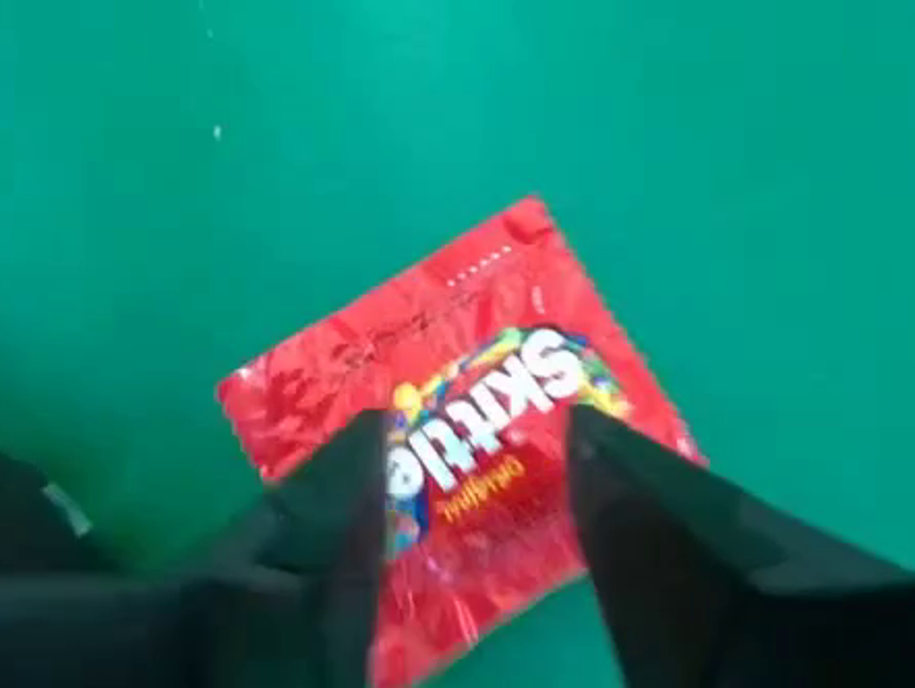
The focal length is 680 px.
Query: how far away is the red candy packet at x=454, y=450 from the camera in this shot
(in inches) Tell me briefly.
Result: 4.3 inches.
